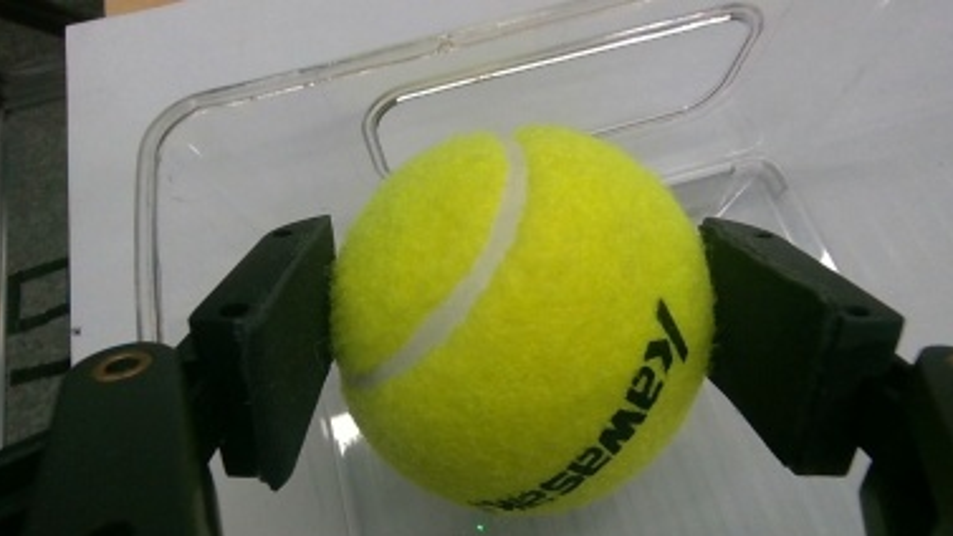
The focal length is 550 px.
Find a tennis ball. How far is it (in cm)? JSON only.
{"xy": [522, 322], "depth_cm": 7.7}
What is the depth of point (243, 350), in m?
0.07
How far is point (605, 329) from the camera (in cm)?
7.9
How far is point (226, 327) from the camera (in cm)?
7.2
